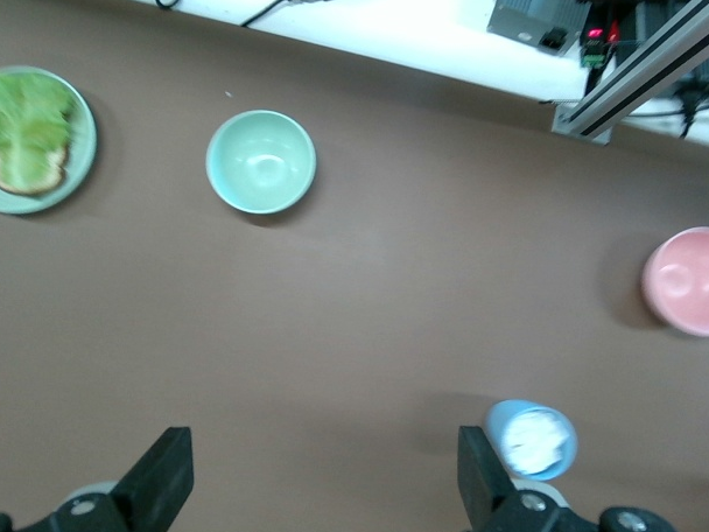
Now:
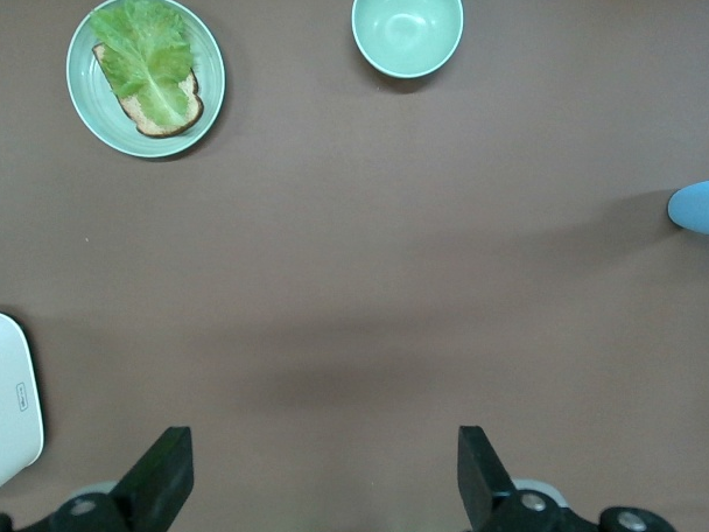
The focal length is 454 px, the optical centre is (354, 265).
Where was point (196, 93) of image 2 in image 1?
[62, 166]
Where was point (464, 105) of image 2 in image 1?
[306, 253]
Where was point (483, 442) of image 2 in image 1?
on the gripper
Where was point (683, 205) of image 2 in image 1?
[493, 420]
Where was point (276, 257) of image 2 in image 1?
[78, 340]
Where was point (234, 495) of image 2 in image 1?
out of view
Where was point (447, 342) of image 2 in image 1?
[218, 488]
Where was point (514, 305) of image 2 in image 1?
[301, 470]
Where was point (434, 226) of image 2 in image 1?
[242, 360]
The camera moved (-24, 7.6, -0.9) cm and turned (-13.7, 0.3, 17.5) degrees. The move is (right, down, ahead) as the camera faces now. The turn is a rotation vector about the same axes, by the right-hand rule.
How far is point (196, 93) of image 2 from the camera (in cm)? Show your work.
Match in image 1: (62, 166)
Lens distortion: small
Without the rotation = (62, 166) rotated by (13.7, -0.3, -17.5) degrees = (7, 148)
Shift in x = 7 − 196 = -189 px
Pixels from centre = 7 − 354 = -347 px
Depth = (focal length × move right − pixels from centre × move ahead) ÷ shift = (454 × (-24) − (-347) × (-0.9)) ÷ (-189) = (-10896 − 312.3) ÷ (-189) = -11208.3 ÷ (-189) = 59.3 cm
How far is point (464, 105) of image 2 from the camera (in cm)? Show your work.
Match in image 1: (306, 253)
Lens distortion: small
Without the rotation = (306, 253) rotated by (13.7, -0.3, -17.5) degrees = (284, 159)
Shift in x = 284 − 464 = -180 px
Pixels from centre = 284 − 354 = -70 px
Depth = (focal length × move right − pixels from centre × move ahead) ÷ shift = (454 × (-24) − (-70) × (-0.9)) ÷ (-180) = (-10896 − 63) ÷ (-180) = -10959 ÷ (-180) = 60.9 cm
